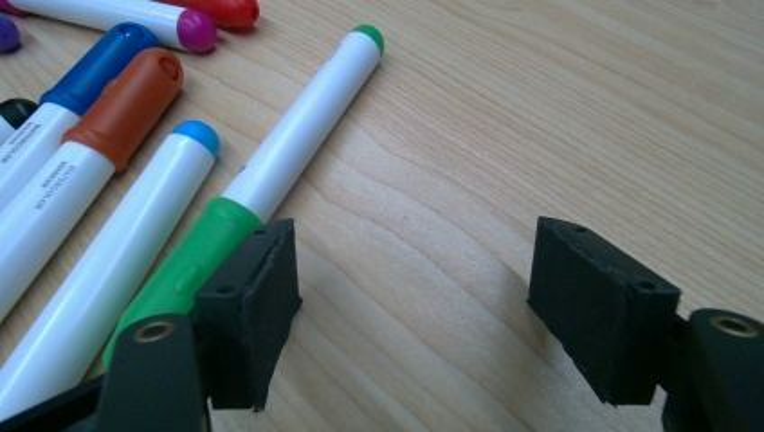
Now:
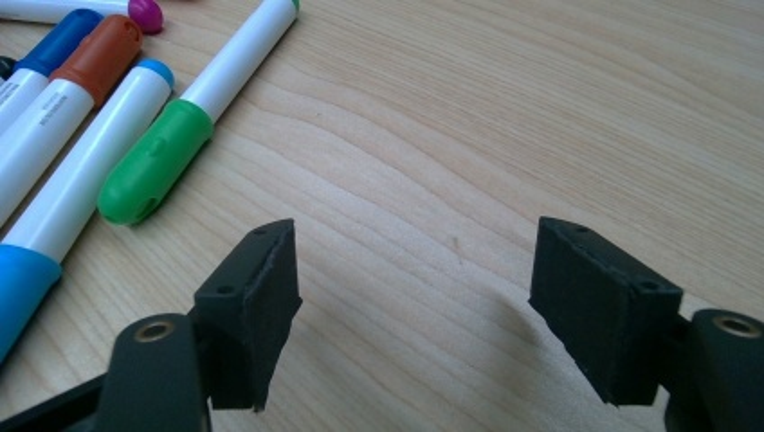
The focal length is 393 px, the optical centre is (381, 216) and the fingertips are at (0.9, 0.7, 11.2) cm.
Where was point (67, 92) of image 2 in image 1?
[78, 161]
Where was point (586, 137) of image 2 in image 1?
out of view
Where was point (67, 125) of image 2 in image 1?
[76, 202]
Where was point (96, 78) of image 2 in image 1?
[119, 139]
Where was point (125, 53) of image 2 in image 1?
[159, 100]
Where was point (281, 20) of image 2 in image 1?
[361, 71]
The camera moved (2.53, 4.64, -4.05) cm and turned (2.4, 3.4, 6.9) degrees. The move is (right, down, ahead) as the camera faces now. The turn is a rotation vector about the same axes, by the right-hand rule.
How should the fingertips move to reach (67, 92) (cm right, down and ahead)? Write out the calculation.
In image 1: (78, 161)
Lens distortion: small
Without the rotation = (78, 161) rotated by (-2.4, -3.4, -6.9) degrees = (36, 215)
Disparity in y = 215 - 92 = 123 px
Pixels from centre = 215 - 216 = -1 px
Depth = (focal length * move down - pixels from centre * move ahead) / disparity = (393 * 4.64 - (-1) * (-4.05)) / 123 = (1823.52 - 4.05) / 123 = 1819.47 / 123 = 14.8 cm
Right of the camera ≈ -12.0 cm
Down from the camera ≈ -4.7 cm
From the fingertips = (right, down, depth) - fingertips = (-12.0, -4.7, 14.8) - (0.9, 0.7, 11.2) = (-12.9, -5.4, 3.6) cm
Between the fingers? no
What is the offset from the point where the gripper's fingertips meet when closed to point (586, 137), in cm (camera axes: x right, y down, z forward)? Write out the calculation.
In image 1: out of view, so can't triangulate
Depth ≈ 14.9 cm
Right of the camera = (x - centre x) * depth / focal length = (586 - 381) * 14.9 / 393 = 7.8 cm
Down from the camera = (y - centre y) * depth / focal length = (137 - 216) * 14.9 / 393 = -3.0 cm
From the fingertips = (right, down, depth) - fingertips = (7.8, -3.0, 14.9) - (0.9, 0.7, 11.2) = (6.9, -3.7, 3.7) cm
Between the fingers? no
